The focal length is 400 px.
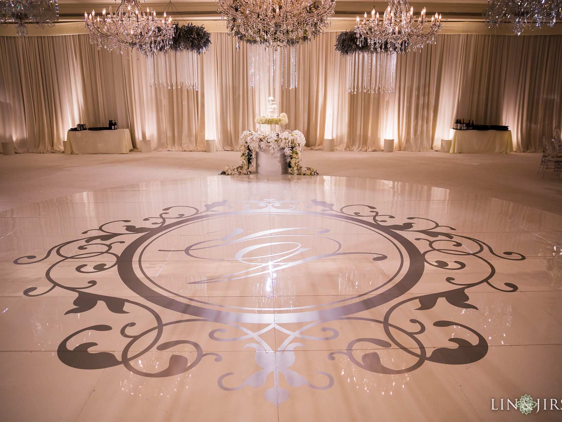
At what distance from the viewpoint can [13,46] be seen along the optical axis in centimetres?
1071

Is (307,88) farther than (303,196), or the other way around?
(307,88)

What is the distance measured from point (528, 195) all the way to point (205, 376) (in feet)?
19.4

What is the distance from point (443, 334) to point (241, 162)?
18.4ft

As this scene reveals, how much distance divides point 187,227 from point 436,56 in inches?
375

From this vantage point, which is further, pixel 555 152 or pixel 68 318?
pixel 555 152

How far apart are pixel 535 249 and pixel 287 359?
9.47ft

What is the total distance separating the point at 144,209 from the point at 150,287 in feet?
7.43

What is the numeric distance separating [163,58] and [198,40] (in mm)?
2363

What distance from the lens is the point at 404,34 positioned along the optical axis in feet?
22.9

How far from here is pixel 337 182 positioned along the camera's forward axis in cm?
663

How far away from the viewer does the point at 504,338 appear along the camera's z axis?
2.40 metres

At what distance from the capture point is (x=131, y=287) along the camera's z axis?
9.76 ft

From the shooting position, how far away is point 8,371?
2057 mm

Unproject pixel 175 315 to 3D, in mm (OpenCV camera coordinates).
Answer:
(-688, 682, 2584)

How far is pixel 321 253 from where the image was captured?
12.0ft

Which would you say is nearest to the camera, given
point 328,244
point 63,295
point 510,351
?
point 510,351

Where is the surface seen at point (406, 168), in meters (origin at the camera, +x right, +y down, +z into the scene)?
(2.61, -0.88, 8.41)

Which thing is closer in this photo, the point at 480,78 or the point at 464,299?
the point at 464,299

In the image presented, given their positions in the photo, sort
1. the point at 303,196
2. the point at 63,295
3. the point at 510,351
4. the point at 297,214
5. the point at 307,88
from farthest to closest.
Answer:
the point at 307,88
the point at 303,196
the point at 297,214
the point at 63,295
the point at 510,351

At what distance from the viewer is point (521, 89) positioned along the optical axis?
11.1 meters

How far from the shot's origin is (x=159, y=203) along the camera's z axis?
5332 mm

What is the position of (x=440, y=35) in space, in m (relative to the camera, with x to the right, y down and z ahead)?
(4.26, -4.69, 10.81)
